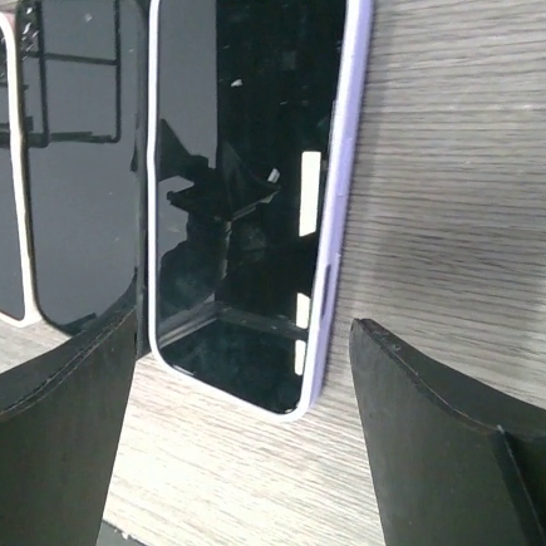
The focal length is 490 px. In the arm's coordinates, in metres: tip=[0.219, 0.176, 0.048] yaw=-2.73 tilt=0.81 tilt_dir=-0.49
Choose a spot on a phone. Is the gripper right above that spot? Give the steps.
Phone: pixel (257, 50)
Spot straight below the gripper: (278, 307)
Error right in the picture ≈ -0.007 m
Error up in the picture ≈ 0.082 m
Picture right, in the arm's axes = (cos(yaw), sin(yaw)) = (cos(-2.73), sin(-2.73)) = (-0.916, -0.400)
Picture up, in the arm's axes = (-sin(yaw), cos(yaw)) = (0.400, -0.916)
Move = error right × picture right + error up × picture up = -0.007 × (-0.916, -0.400) + 0.082 × (0.400, -0.916) = (0.039, -0.072) m
New position = tip + move = (0.219, 0.176) + (0.039, -0.072) = (0.258, 0.104) m
Length of the move = √(0.039² + (-0.072)²) = 0.082 m
Lined up (within 0.02 m)? 0.082 ≥ 0.02, so no
